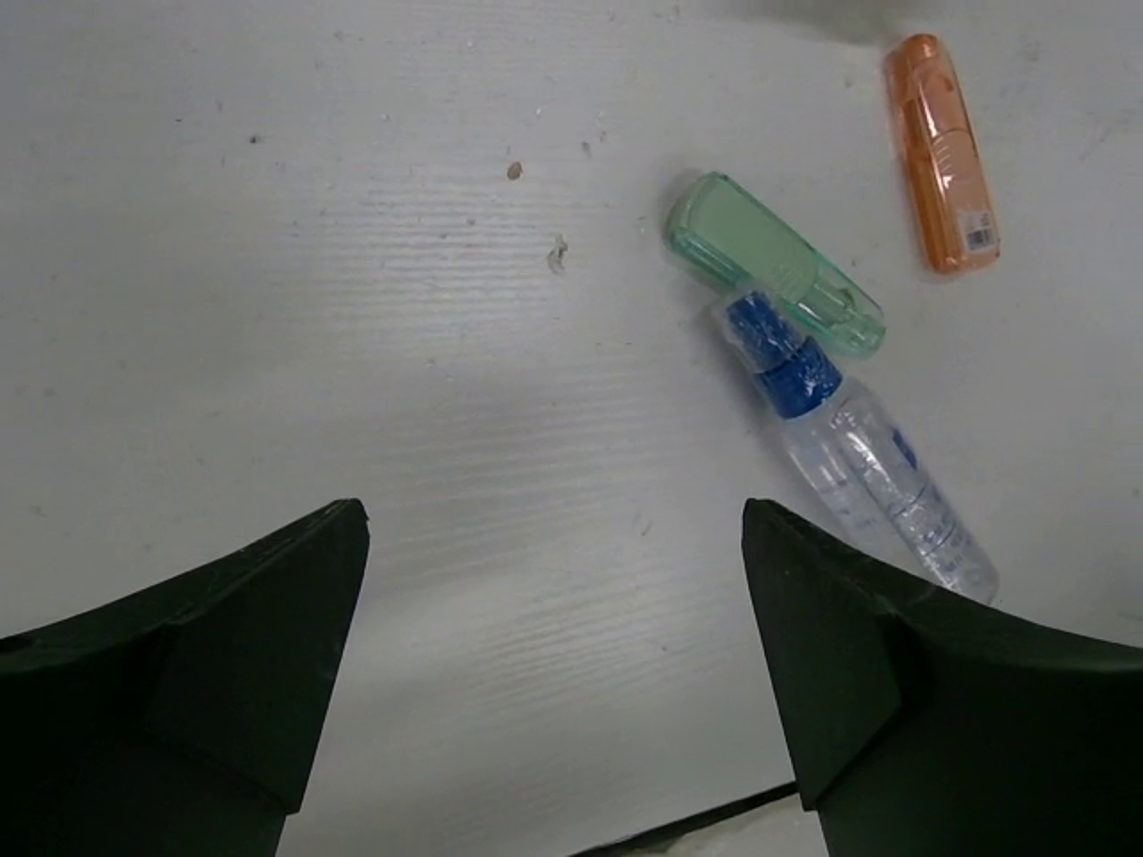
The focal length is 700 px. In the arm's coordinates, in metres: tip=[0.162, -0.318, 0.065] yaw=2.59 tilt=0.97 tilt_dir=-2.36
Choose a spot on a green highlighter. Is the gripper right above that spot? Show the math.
Green highlighter: at (720, 227)
Where the gripper would land: (492, 502)
Error right in the picture ≈ 0.068 m
Error up in the picture ≈ 0.084 m
Picture right, in the arm's axes = (cos(yaw), sin(yaw)) = (cos(2.59), sin(2.59)) = (-0.852, 0.524)
Picture up, in the arm's axes = (-sin(yaw), cos(yaw)) = (-0.524, -0.852)
Move = error right · picture right + error up · picture up = 0.068 · (-0.852, 0.524) + 0.084 · (-0.524, -0.852) = (-0.102, -0.036) m
Target = tip + move = (0.162, -0.318) + (-0.102, -0.036) = (0.060, -0.354) m
Distance to move = √((-0.102)² + (-0.036)²) = 0.108 m
Lined up (within 0.02 m)? 0.108 ≥ 0.02, so no
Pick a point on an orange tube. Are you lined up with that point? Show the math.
Orange tube: at (954, 209)
Where the gripper would land: (492, 502)
Error right in the picture ≈ 0.161 m
Error up in the picture ≈ 0.100 m
Picture right, in the arm's axes = (cos(yaw), sin(yaw)) = (cos(2.59), sin(2.59)) = (-0.852, 0.524)
Picture up, in the arm's axes = (-sin(yaw), cos(yaw)) = (-0.524, -0.852)
Move = error right · picture right + error up · picture up = 0.161 · (-0.852, 0.524) + 0.100 · (-0.524, -0.852) = (-0.190, -0.001) m
Target = tip + move = (0.162, -0.318) + (-0.190, -0.001) = (-0.028, -0.319) m
Distance to move = √((-0.190)² + (-0.001)²) = 0.190 m
Lined up (within 0.02 m)? 0.190 ≥ 0.02, so no
